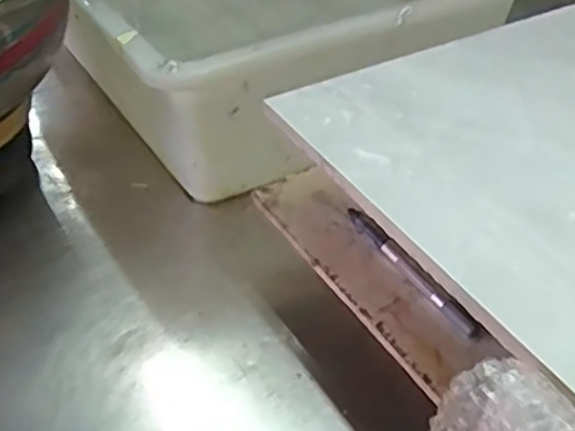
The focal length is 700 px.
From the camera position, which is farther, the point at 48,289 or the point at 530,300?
the point at 48,289

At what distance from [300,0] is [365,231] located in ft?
1.232

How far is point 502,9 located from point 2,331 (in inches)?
19.21

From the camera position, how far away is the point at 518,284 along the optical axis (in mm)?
326

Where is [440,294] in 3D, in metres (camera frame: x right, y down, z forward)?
(0.088, 0.045, 0.405)

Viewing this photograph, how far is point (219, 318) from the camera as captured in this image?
0.482 meters

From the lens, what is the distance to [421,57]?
509 mm

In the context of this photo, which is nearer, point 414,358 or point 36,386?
point 414,358

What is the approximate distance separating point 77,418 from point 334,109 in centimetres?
24.5

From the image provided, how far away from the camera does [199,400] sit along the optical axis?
0.421 m

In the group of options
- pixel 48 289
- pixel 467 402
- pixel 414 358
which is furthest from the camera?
pixel 48 289

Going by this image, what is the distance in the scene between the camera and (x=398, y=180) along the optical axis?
390 millimetres

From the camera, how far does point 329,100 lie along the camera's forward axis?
0.452 meters

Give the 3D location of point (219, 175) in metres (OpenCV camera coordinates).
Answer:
(-0.057, -0.034, 0.586)

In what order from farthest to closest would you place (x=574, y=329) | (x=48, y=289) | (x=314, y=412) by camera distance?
(x=48, y=289) > (x=314, y=412) > (x=574, y=329)

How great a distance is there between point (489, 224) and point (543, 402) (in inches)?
4.65

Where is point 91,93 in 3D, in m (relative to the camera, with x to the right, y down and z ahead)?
(-0.212, -0.132, 0.751)

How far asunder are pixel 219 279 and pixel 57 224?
142mm

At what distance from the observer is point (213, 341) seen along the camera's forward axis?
46.2 centimetres

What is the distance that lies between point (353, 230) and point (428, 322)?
8.9 cm

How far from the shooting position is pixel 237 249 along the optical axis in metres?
0.548

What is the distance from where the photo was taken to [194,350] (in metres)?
0.455

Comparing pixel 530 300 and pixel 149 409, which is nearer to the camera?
pixel 530 300
